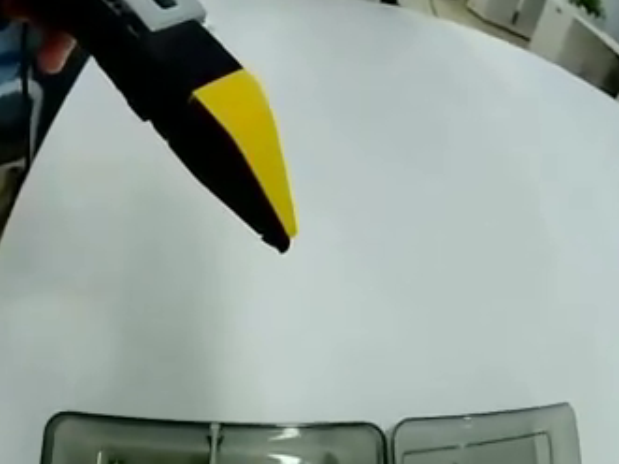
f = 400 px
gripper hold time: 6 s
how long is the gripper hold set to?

6 seconds

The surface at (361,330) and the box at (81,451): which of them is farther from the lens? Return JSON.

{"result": "surface at (361,330)"}

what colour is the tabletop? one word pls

White

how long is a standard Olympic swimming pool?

50 metres

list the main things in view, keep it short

Gripper jaw, table, clear grey plastic container, part of a hand, greenery

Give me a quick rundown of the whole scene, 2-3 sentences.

A black and yellow gripper jaw reaches in from the top left over a mostly empty white table. Smoky see-through plastic pieces, one with a divider, sit along the bottom edge. Part of a hand shows at the top left, and there are pale boxy shapes and some greenery at the top right.

